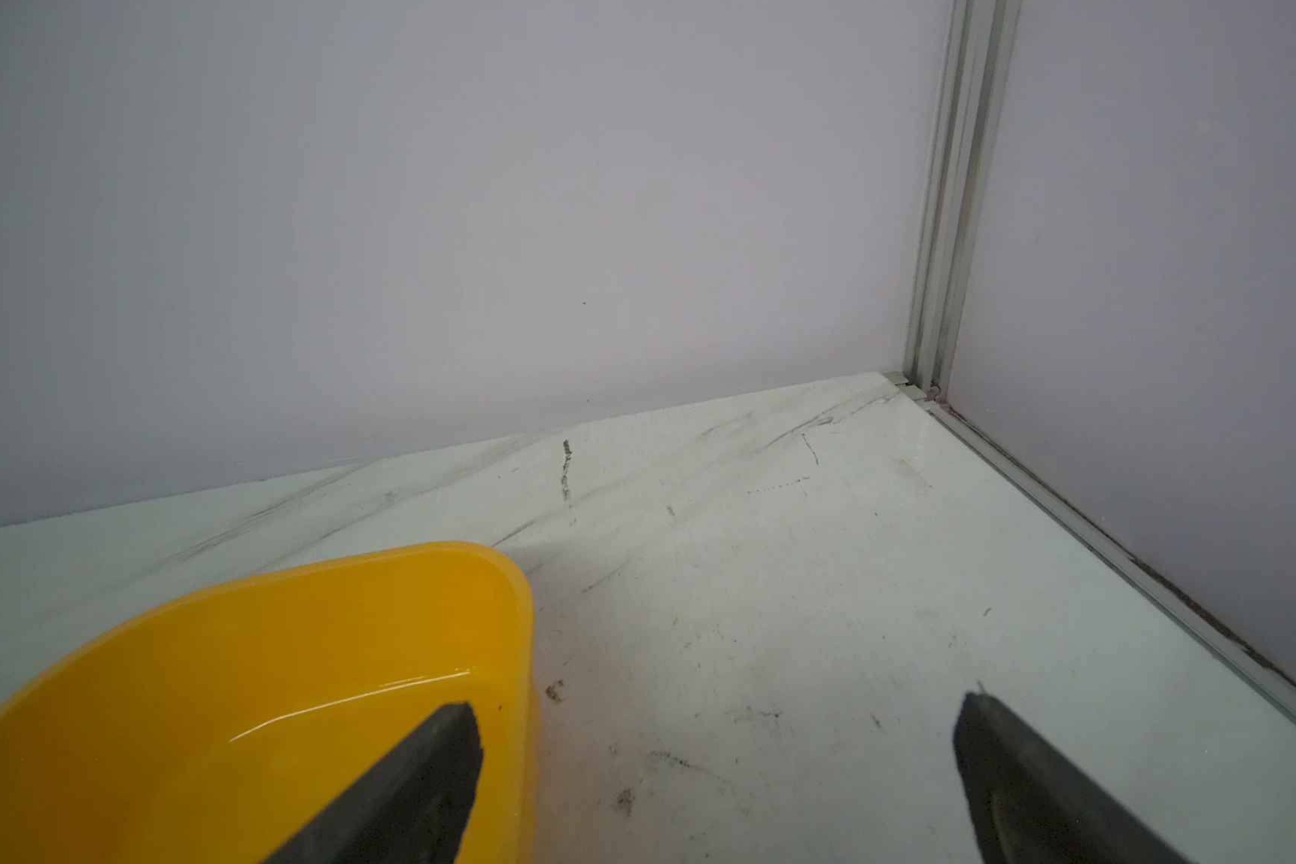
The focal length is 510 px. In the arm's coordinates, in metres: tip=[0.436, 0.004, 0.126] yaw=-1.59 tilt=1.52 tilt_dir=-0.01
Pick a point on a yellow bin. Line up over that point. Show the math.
Yellow bin: pixel (200, 729)
Spot straight below the gripper: below the image
Gap right in the image ≈ -0.201 m
Gap up in the image ≈ 0.061 m
Image right, in the arm's axes = (cos(yaw), sin(yaw)) = (cos(-1.59), sin(-1.59)) = (-0.019, -1.000)
Image up, in the arm's axes = (-sin(yaw), cos(yaw)) = (1.000, -0.019)
Move = gap right × image right + gap up × image up = -0.201 × (-0.019, -1.000) + 0.061 × (1.000, -0.019) = (0.065, 0.200) m
New position = tip + move = (0.436, 0.004) + (0.065, 0.200) = (0.501, 0.204) m
Length of the move = √(0.065² + 0.200²) = 0.210 m
Lined up before moving (within 0.02 m)? 0.210 ≥ 0.02, so no
